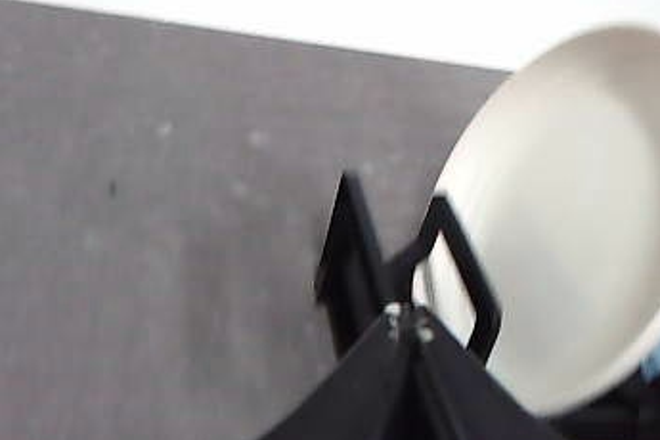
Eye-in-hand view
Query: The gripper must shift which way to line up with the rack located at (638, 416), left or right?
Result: Right
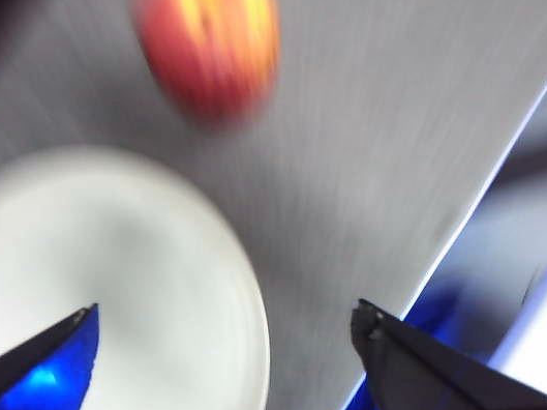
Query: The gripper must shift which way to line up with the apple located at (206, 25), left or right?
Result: Left
